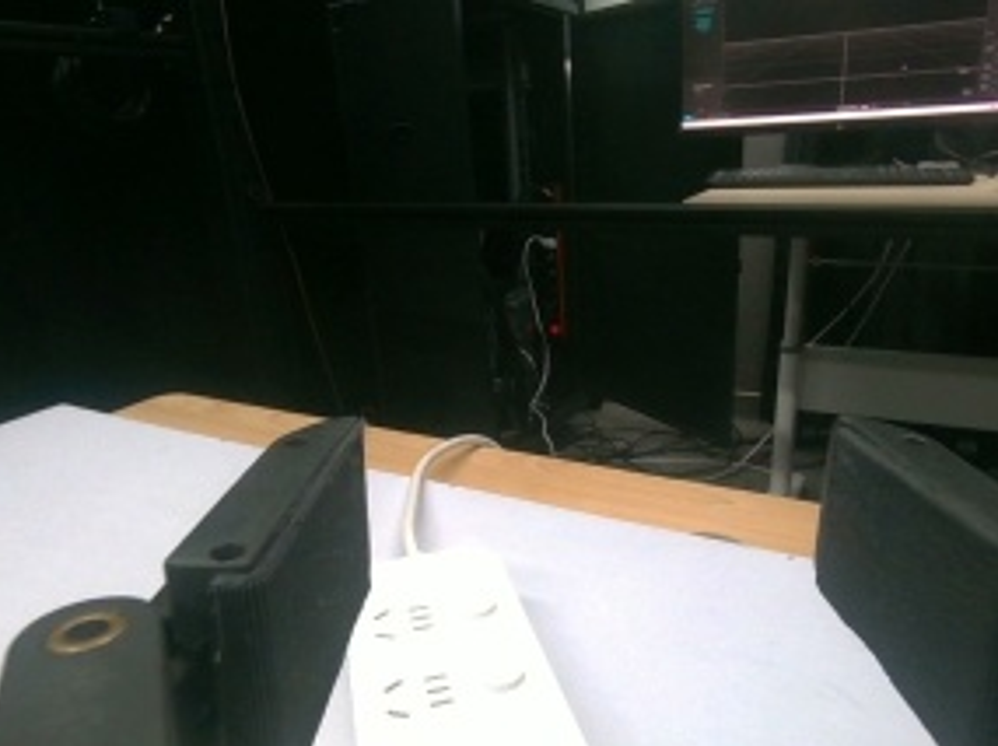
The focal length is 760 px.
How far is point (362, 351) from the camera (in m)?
1.769
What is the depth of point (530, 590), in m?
0.361
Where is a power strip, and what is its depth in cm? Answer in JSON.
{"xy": [470, 744], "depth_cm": 23.0}
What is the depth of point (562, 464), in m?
0.538
